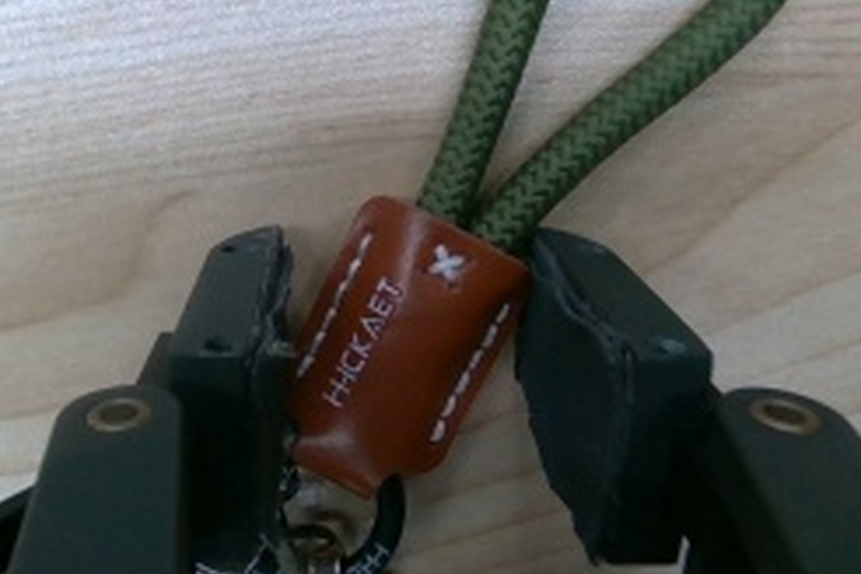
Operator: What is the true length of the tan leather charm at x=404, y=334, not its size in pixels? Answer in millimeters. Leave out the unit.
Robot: 32
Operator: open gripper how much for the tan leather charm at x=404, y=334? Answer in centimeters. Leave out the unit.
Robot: 2.1
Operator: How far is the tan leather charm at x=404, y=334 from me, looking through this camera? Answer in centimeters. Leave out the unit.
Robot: 9.1
